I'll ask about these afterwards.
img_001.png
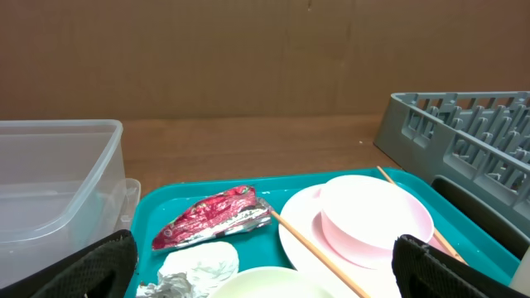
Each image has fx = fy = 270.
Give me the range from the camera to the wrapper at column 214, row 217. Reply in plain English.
The z-distance from the camera to the wrapper at column 214, row 217 is 0.290 metres.
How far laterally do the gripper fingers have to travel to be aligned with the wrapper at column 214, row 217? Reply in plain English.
To be in line with the wrapper at column 214, row 217, the fingertips should slide 0.056 metres to the left.
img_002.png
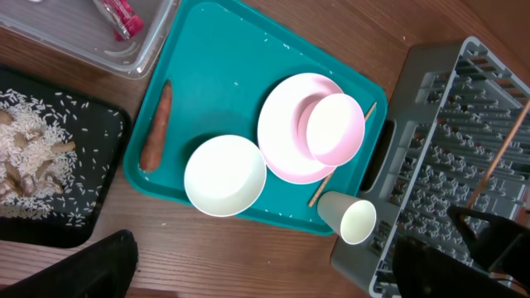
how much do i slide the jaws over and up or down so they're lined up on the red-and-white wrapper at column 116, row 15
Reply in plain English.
To line the gripper up with the red-and-white wrapper at column 116, row 15, it should move 0.168 metres to the left and 0.077 metres up.
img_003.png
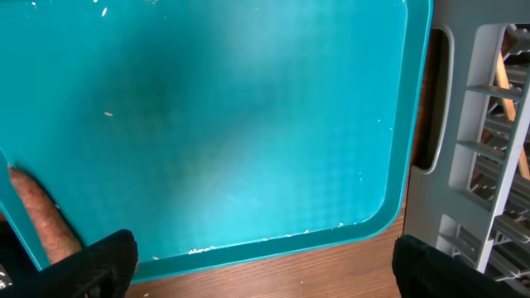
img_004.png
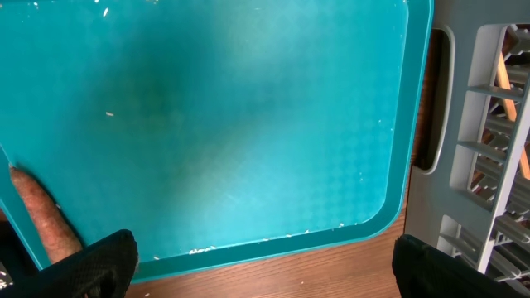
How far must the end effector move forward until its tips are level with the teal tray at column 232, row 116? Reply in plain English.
In the gripper's forward direction, the gap from the tips to the teal tray at column 232, row 116 measures 0.178 metres.
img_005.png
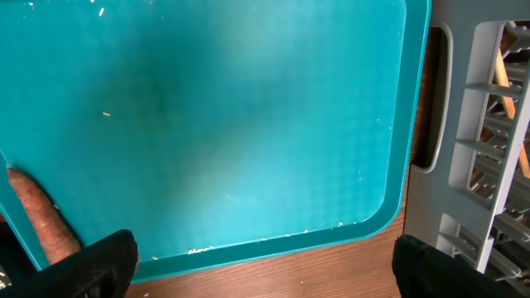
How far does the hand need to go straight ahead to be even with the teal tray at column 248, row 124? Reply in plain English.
Looking down the gripper's axis, the fingertips are behind the teal tray at column 248, row 124 by 0.180 metres.
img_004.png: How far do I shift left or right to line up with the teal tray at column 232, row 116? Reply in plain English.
Relative to the jaws, the side-to-side position of the teal tray at column 232, row 116 is 0.032 metres to the left.
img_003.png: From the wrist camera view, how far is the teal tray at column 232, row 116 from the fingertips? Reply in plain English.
The gap from the gripper tips to the teal tray at column 232, row 116 is around 0.181 metres.
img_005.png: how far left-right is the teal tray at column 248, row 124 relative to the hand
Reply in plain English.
With respect to the gripper tips, the lateral displacement of the teal tray at column 248, row 124 is 0.017 metres to the left.
